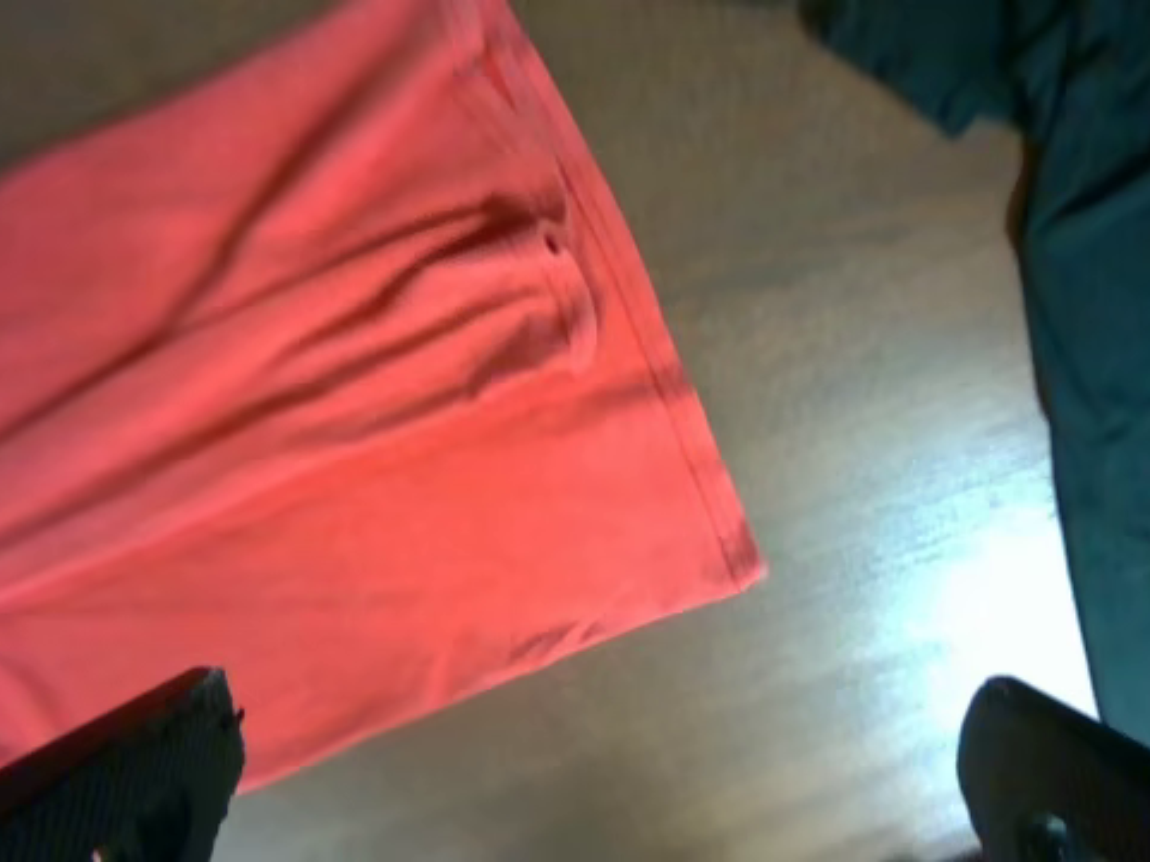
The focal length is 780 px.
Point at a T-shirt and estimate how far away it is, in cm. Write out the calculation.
Location: (274, 427)
Opposite edges: (74, 142), (323, 754)
Size in pixels = √((323 - 74)² + (754 - 142)²) = 661 px
Real size ≈ 30.0 cm
Depth = focal length · real size / size in pixels = 780 · 30.0 / 661 = 35.4 cm
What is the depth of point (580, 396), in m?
0.352
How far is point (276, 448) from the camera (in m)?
0.352
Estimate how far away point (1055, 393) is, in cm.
35.8
